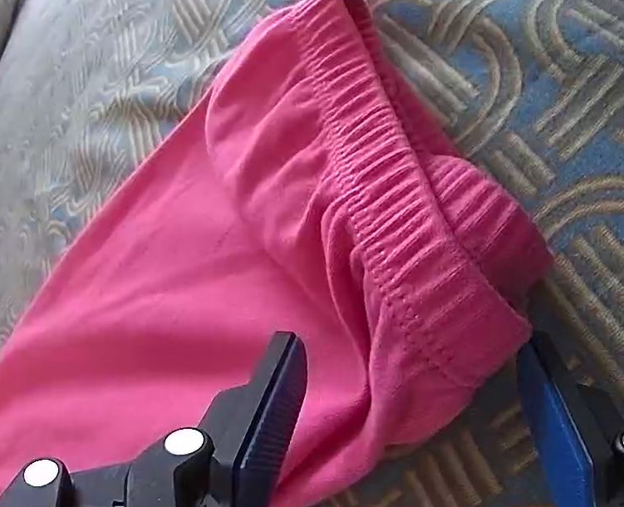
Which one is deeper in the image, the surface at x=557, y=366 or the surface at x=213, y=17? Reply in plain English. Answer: The surface at x=213, y=17 is more distant.
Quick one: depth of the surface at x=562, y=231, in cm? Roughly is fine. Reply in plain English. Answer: That's 12 cm.
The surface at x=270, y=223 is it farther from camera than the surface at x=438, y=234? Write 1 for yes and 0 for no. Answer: 1
